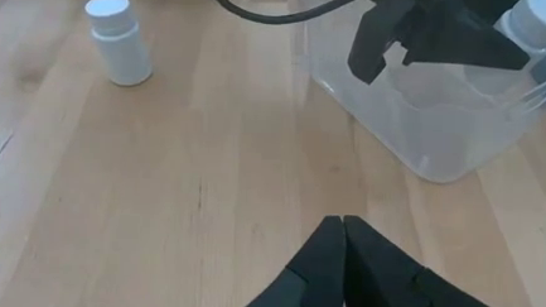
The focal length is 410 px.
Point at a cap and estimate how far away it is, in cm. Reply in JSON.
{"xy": [109, 12], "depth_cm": 33.6}
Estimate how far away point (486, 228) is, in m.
0.294
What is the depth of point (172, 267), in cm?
26.9
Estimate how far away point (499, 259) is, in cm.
27.8
